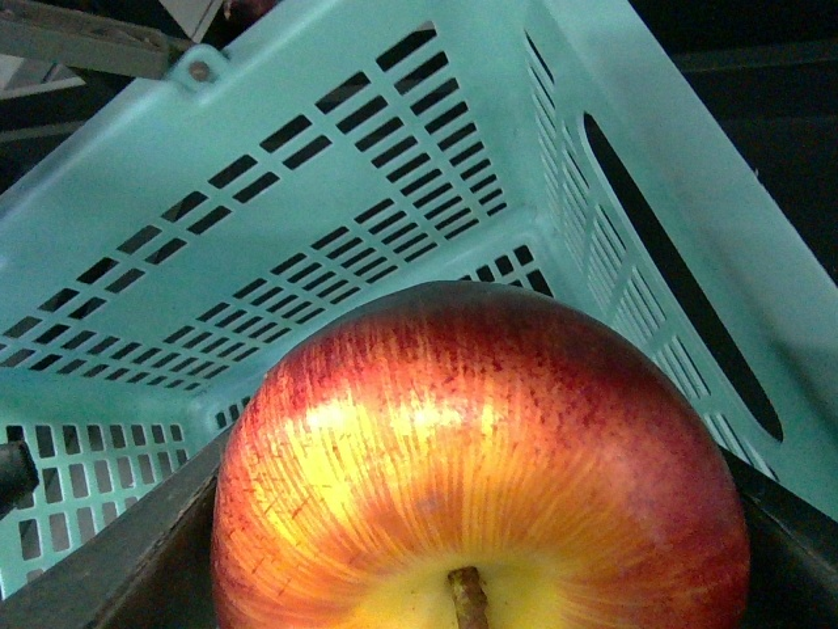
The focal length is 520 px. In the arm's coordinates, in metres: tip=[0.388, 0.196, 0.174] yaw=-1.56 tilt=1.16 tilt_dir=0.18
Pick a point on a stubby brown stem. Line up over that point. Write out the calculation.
Stubby brown stem: pixel (465, 598)
Where the gripper would land: (460, 437)
Gap right in the picture ≈ 0.006 m
Gap up in the picture ≈ -0.030 m
Picture right, in the arm's axes = (cos(yaw), sin(yaw)) = (cos(-1.56), sin(-1.56)) = (0.011, -1.000)
Picture up, in the arm's axes = (-sin(yaw), cos(yaw)) = (1.000, 0.011)
Move = gap right * picture right + gap up * picture up = 0.006 * (0.011, -1.000) + (-0.030) * (1.000, 0.011) = (-0.030, -0.006) m
Target = tip + move = (0.388, 0.196) + (-0.030, -0.006) = (0.358, 0.190) m
Distance to move = sqrt((-0.030)^2 + (-0.006)^2) = 0.031 m
Lined up before the move (within 0.02 m)? 0.031 >= 0.02, so no
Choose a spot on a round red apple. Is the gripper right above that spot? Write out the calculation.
Round red apple: pixel (478, 486)
Where the gripper would land: (460, 437)
Gap right in the picture ≈ 0.011 m
Gap up in the picture ≈ -0.020 m
Picture right, in the arm's axes = (cos(yaw), sin(yaw)) = (cos(-1.56), sin(-1.56)) = (0.011, -1.000)
Picture up, in the arm's axes = (-sin(yaw), cos(yaw)) = (1.000, 0.011)
Move = gap right * picture right + gap up * picture up = 0.011 * (0.011, -1.000) + (-0.020) * (1.000, 0.011) = (-0.020, -0.011) m
Target = tip + move = (0.388, 0.196) + (-0.020, -0.011) = (0.368, 0.185) m
Distance to move = sqrt((-0.020)^2 + (-0.011)^2) = 0.023 m
Lined up (within 0.02 m)? 0.023 >= 0.02, so no
